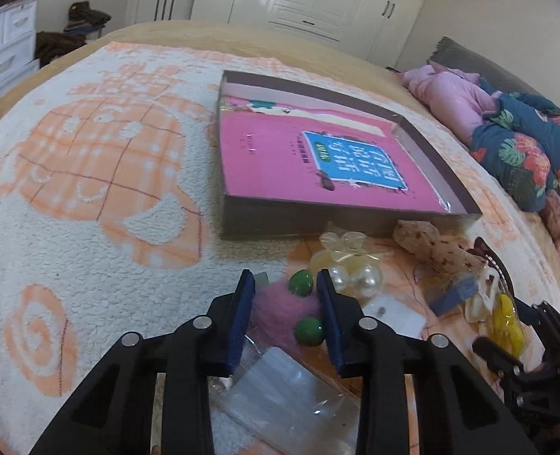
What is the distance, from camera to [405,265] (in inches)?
7.15

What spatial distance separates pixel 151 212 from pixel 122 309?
0.070 metres

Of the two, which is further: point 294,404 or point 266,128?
point 266,128

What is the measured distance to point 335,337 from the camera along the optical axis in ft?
0.245

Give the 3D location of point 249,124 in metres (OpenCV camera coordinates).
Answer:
(-0.033, -0.112, 0.247)

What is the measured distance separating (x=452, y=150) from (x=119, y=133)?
0.649 meters

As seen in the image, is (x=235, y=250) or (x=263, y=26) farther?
(x=263, y=26)

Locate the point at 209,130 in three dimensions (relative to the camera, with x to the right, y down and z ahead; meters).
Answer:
(-0.071, -0.097, 0.224)

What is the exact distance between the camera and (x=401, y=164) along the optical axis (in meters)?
0.299

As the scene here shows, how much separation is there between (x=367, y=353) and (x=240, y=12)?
2.712 m

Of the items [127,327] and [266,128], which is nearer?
[127,327]

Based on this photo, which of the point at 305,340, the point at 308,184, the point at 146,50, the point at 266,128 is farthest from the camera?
the point at 146,50

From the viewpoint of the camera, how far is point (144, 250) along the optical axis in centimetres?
12.7

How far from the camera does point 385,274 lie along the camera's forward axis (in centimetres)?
16.9

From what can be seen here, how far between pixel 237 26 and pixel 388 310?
1.417 meters

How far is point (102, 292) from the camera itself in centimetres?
10.0

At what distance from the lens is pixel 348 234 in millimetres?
152

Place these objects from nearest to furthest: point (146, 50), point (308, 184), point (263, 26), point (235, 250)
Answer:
point (235, 250)
point (308, 184)
point (146, 50)
point (263, 26)

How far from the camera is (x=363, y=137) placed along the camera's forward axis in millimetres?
312

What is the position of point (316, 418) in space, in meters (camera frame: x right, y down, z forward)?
(0.016, 0.084, 0.081)

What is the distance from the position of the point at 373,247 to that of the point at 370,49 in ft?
9.546

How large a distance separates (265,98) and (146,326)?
297 millimetres

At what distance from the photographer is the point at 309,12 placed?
1.722 m
